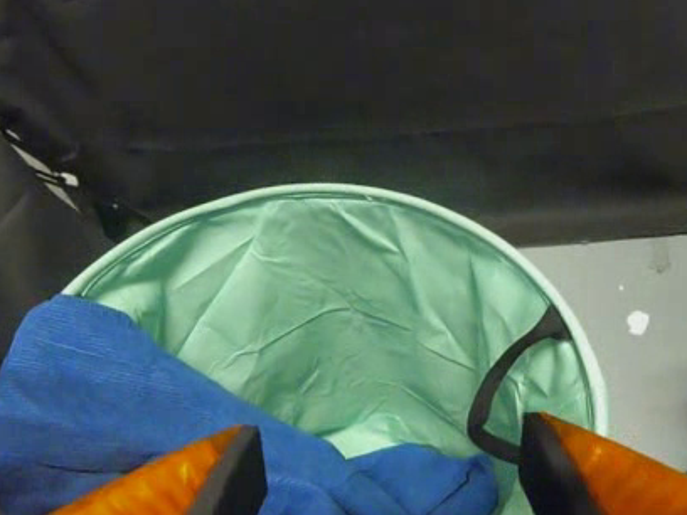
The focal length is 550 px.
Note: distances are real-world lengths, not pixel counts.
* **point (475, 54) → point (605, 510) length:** 30.5 inches
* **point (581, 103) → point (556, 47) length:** 5.1 inches
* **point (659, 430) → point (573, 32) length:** 30.3 inches
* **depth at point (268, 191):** 17.9 inches
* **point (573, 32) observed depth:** 27.2 inches
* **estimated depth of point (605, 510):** 3.7 inches
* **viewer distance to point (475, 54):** 29.1 inches
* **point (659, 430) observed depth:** 31.0 inches
